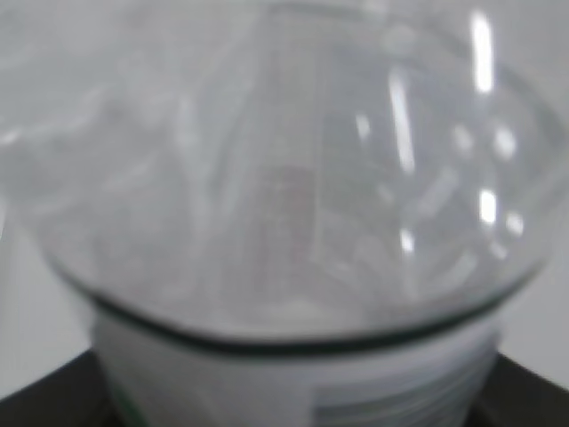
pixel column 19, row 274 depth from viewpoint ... 409 millimetres
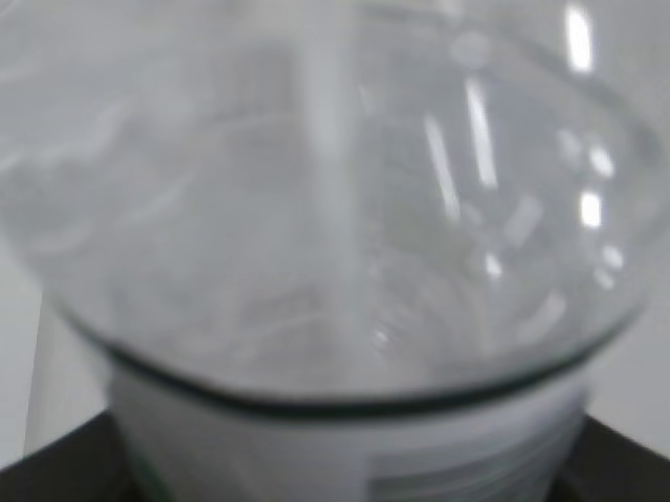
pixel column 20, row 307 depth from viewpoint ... 409 millimetres
